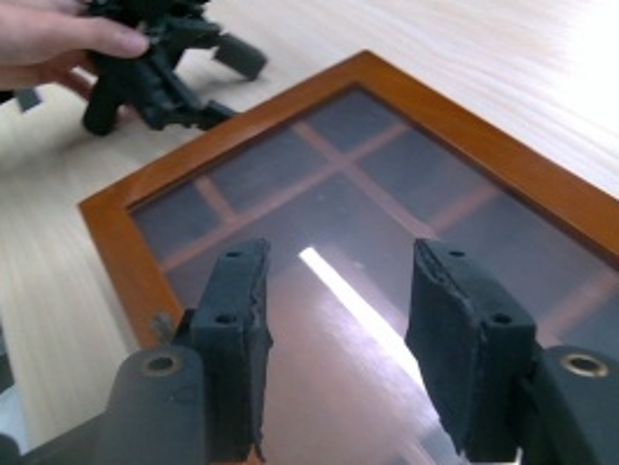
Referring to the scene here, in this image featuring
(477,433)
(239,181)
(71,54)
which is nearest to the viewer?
(477,433)

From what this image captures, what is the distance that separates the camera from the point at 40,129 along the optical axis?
1.464ft

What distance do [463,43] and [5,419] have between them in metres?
0.440

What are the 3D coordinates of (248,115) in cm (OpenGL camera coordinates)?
(-3.6, 6.9, -30.3)

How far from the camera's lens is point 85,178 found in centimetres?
38.8

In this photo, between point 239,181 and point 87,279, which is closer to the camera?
point 239,181

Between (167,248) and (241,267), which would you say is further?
(167,248)

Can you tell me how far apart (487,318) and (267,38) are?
0.447 metres

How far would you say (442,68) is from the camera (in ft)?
1.295

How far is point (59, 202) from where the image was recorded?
0.376m

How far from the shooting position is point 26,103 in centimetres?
48.1

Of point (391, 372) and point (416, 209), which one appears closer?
point (391, 372)

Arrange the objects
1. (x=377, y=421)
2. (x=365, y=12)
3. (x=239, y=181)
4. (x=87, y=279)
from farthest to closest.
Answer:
(x=365, y=12) → (x=87, y=279) → (x=239, y=181) → (x=377, y=421)

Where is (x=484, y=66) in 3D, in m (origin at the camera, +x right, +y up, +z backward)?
(0.131, 0.124, -0.388)

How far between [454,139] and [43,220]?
0.953 ft

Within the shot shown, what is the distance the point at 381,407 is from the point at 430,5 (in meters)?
0.384

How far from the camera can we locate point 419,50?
16.43 inches

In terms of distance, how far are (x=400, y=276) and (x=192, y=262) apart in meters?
0.100

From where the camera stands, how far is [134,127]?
0.421 metres

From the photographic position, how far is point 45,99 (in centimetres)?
47.9

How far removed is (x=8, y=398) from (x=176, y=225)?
227 millimetres

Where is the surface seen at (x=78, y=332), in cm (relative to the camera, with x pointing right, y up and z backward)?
(-13.7, -6.0, -29.4)

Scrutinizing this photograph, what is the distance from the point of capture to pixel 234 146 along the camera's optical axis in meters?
0.288
